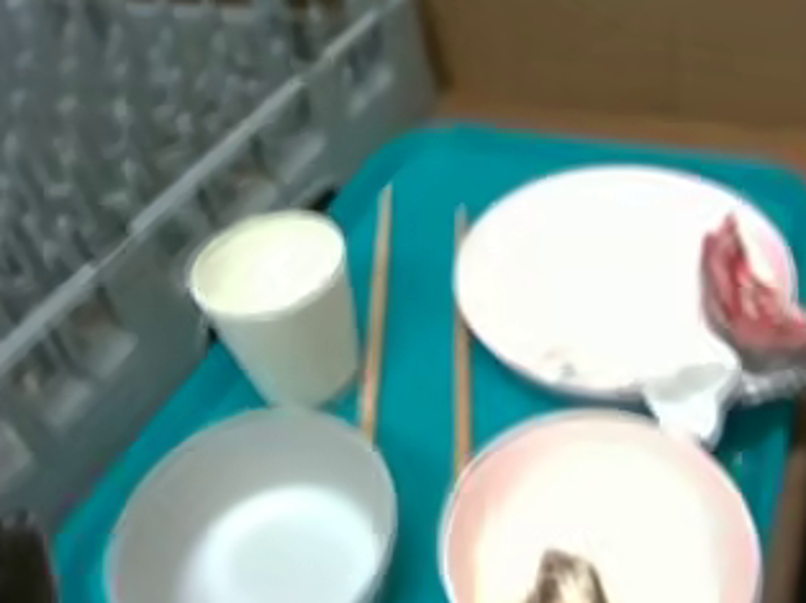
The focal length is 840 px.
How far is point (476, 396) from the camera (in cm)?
44.1
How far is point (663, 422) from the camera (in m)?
0.378
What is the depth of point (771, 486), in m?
0.368
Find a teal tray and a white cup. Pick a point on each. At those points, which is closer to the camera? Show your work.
Teal tray: at (450, 165), depth: about 60.9 cm
White cup: at (268, 283), depth: about 42.9 cm
Depths: 42.9 < 60.9
Answer: white cup
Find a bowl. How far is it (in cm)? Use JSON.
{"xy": [257, 524], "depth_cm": 39.5}
